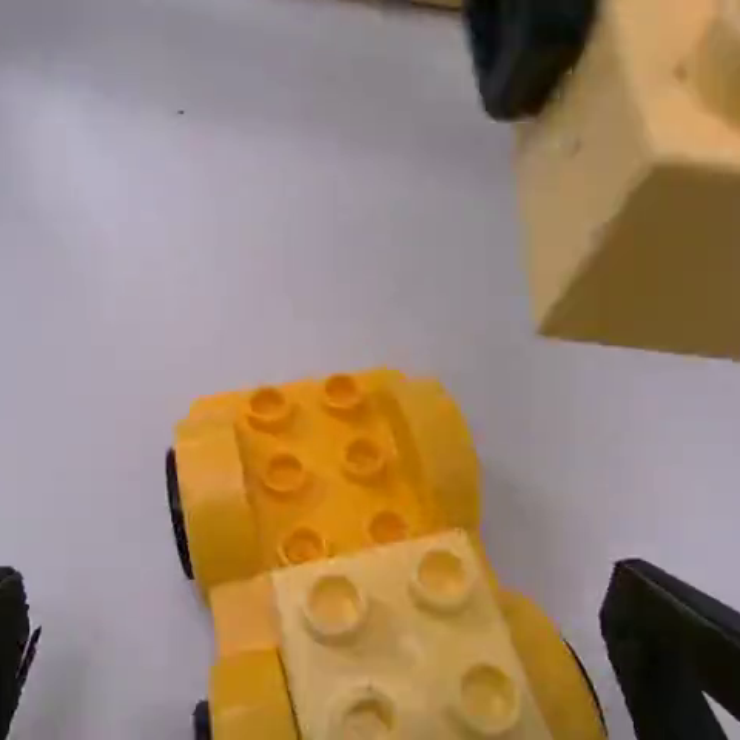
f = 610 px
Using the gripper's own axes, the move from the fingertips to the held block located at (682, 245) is 3 centimetres to the right, 6 centimetres up and 3 centimetres back.
